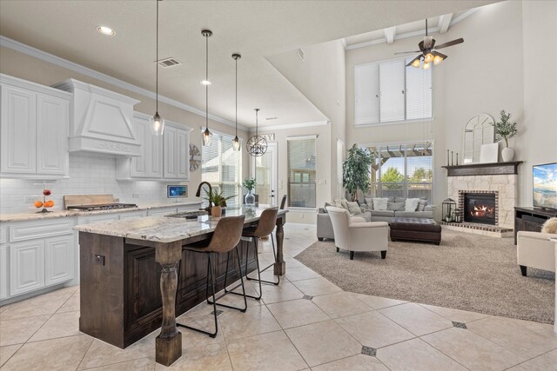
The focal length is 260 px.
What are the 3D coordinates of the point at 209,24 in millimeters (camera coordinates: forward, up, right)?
(2857, 1745, -750)

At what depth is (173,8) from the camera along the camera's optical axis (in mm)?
2568

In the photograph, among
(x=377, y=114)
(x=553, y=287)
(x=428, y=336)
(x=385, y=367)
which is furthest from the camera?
(x=377, y=114)

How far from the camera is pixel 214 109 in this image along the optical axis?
6113 mm

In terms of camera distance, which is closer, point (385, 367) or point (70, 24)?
point (385, 367)

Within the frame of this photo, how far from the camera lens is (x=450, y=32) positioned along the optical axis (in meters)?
8.76

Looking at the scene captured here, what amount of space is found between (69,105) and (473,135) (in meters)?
9.48

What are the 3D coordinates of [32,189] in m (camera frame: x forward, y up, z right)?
(3.38, -0.06, -3.16)

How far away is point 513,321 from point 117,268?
3532 mm

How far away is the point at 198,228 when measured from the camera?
6.84 ft

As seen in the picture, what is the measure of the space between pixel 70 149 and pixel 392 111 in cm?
943

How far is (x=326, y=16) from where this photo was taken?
2717 millimetres

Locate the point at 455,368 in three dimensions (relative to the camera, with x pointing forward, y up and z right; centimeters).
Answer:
(181, -126, 122)

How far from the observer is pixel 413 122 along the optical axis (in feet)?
30.1

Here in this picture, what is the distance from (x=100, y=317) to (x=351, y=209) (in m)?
5.73

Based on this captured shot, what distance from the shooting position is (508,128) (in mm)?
6582

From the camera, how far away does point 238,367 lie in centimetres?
183

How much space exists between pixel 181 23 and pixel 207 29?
0.90 ft

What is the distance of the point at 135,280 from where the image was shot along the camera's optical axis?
2123 mm

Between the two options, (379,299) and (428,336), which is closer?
(428,336)

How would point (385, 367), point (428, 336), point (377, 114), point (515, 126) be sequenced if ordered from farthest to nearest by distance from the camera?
point (377, 114) > point (515, 126) > point (428, 336) > point (385, 367)

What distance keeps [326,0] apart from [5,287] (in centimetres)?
428
